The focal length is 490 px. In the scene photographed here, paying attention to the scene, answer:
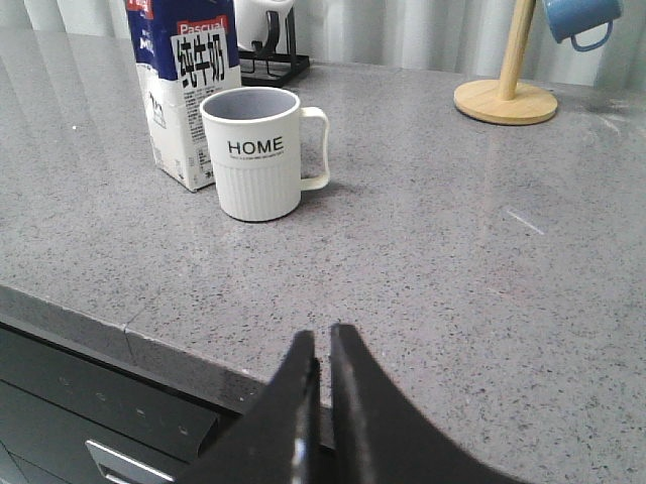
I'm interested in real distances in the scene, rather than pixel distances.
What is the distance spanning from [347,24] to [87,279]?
0.586 meters

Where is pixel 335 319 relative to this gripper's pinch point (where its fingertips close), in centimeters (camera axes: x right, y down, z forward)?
(0.5, 2.5, 20.2)

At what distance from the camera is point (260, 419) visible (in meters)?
0.076

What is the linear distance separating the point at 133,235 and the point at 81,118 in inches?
13.31

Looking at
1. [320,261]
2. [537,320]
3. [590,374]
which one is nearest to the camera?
[590,374]

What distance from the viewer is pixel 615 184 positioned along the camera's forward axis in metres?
0.450

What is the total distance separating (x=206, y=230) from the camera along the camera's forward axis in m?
0.414

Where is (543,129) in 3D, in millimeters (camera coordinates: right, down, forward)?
(242, -114, 557)

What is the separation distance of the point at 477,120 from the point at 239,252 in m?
0.352

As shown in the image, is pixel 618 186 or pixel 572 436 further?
pixel 618 186

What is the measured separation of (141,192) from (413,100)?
367 mm

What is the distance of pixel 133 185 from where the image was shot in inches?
19.34

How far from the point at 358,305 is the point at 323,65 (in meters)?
0.574

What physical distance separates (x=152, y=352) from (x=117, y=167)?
0.905 ft

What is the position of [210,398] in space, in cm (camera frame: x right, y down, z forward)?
(-7.4, 10.6, 31.6)

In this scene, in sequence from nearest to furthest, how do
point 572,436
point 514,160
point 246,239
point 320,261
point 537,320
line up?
point 572,436
point 537,320
point 320,261
point 246,239
point 514,160

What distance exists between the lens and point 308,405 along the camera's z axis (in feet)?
0.266

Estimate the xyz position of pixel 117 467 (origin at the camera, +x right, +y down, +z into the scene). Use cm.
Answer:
(-21.4, 24.1, 51.0)

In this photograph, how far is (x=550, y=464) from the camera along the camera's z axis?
234mm

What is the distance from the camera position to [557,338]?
0.299 meters

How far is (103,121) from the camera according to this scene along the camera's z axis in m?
0.647

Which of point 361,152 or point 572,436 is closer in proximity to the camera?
point 572,436

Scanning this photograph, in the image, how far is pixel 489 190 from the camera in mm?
451

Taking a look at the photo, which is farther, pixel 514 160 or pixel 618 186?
pixel 514 160

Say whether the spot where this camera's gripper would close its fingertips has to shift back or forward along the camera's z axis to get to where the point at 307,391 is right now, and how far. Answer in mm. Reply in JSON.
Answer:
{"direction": "back", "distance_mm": 32}

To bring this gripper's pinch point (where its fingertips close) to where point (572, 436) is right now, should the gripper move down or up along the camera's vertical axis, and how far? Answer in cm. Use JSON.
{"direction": "down", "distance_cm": 6.9}

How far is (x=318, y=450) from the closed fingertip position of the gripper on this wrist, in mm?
31
